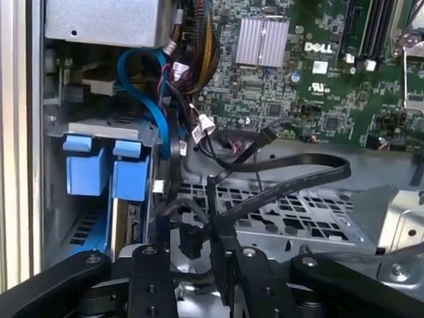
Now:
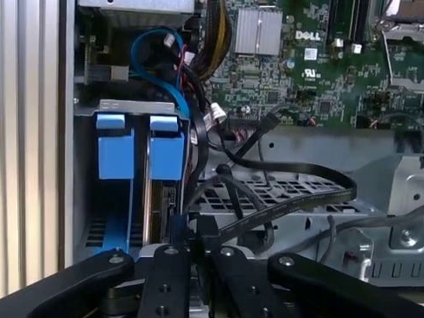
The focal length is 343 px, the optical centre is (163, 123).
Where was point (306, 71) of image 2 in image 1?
[314, 85]
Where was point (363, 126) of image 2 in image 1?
[372, 147]
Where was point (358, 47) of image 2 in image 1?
[372, 63]
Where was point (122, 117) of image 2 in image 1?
[88, 140]
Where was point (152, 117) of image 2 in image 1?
[117, 142]
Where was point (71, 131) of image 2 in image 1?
[38, 152]
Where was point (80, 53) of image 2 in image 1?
[56, 75]
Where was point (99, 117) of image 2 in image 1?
[68, 138]
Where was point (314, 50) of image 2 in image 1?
[325, 63]
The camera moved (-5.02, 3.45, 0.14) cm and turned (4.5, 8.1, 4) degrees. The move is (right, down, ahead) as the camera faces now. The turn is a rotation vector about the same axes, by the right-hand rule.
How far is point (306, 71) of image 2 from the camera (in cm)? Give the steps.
Same point in image 1: (314, 85)
Lens distortion: small
With the camera's turn undone = (314, 85) rotated by (-4.5, -8.1, -4) degrees = (257, 105)
Disparity in x = 257 - 306 = -49 px
Pixels from centre = 257 - 163 = 94 px
Depth = (focal length * move right - pixels from centre * move ahead) / disparity = (343 * (-5.02) - 94 * 0.14) / (-49) = (-1721.86 - 13.16) / (-49) = -1735.02 / (-49) = 35.4 cm
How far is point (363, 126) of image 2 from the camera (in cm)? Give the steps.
Same point in image 1: (372, 147)
Lens distortion: small
With the camera's turn undone = (372, 147) rotated by (-4.5, -8.1, -4) degrees = (313, 159)
Disparity in x = 313 - 363 = -50 px
Pixels from centre = 313 - 163 = 150 px
Depth = (focal length * move right - pixels from centre * move ahead) / disparity = (343 * (-5.02) - 150 * 0.14) / (-50) = (-1721.86 - 21) / (-50) = -1742.86 / (-50) = 34.9 cm
